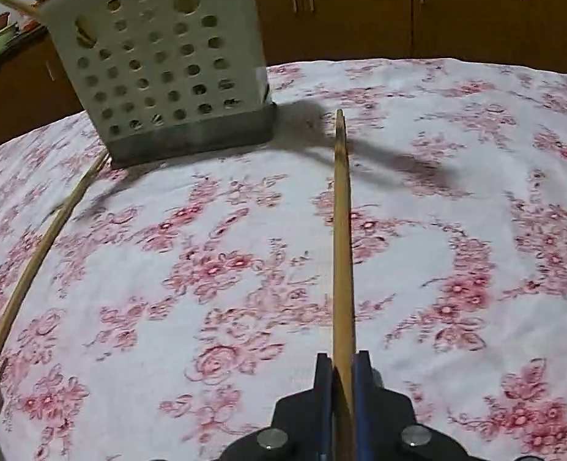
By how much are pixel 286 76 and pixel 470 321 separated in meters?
0.28

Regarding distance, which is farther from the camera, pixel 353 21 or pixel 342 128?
pixel 353 21

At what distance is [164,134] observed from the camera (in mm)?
253

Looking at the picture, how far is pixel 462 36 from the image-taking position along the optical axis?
3.784 ft

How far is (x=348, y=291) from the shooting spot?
0.488 ft

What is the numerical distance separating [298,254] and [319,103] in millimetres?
154

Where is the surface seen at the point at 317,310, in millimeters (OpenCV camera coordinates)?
(14, 32, 148)

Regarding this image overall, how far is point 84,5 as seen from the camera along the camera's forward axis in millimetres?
176

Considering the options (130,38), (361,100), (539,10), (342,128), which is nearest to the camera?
(130,38)

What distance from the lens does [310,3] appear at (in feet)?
3.84

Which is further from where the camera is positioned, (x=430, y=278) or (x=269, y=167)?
(x=269, y=167)

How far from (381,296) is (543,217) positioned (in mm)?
100

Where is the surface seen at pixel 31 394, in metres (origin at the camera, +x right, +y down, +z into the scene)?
(-0.130, 0.075, 0.144)

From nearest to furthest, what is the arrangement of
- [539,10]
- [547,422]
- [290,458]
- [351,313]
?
[290,458], [547,422], [351,313], [539,10]

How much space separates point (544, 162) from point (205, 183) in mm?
214

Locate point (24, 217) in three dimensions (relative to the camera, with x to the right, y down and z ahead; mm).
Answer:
(-220, -17, 262)

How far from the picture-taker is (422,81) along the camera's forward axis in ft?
0.96

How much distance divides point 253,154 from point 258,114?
0.092 feet

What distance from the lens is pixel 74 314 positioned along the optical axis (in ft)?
0.57

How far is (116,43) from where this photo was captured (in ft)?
0.66

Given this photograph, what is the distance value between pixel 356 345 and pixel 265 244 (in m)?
0.07

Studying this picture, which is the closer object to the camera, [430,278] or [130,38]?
[430,278]

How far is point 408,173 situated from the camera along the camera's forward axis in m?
0.20
